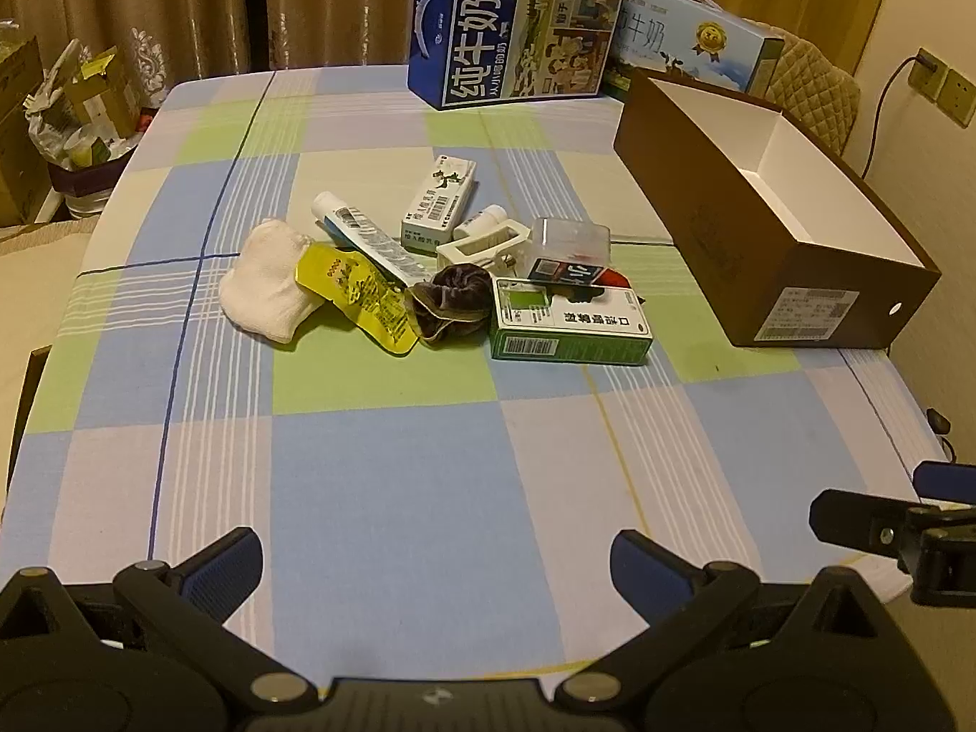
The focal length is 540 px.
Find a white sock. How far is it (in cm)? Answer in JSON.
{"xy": [261, 297], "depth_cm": 35.9}
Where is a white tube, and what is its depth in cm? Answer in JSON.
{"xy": [344, 223], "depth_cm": 41.5}
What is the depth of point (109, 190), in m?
0.966
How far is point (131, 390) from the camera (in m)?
0.331
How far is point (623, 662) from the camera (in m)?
0.064
